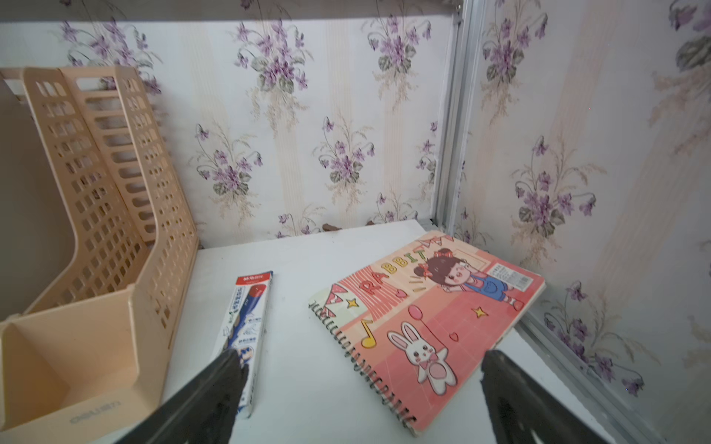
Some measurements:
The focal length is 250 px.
Q: A card covers exactly one half of the image, left or right. Which half must it be if the part of the peach slotted file holder at (85, 347) is hidden?
A: left
Q: If the picture stays fixed, which way must the frame move to put the peach slotted file holder at (85, 347) in the centre, left or right?
A: left
